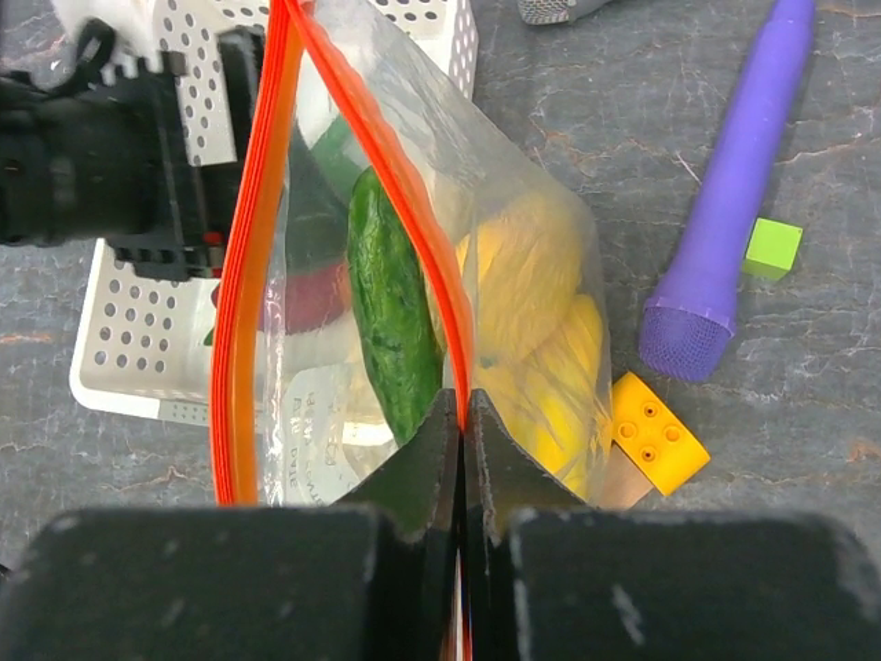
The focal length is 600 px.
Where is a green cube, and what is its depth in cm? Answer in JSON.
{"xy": [774, 244], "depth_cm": 32.2}
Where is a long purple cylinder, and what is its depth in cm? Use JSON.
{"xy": [697, 285], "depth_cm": 31.2}
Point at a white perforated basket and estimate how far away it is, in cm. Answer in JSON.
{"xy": [142, 357], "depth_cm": 38.6}
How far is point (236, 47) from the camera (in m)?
0.23
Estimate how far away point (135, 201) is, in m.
0.24
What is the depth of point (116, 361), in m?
0.36
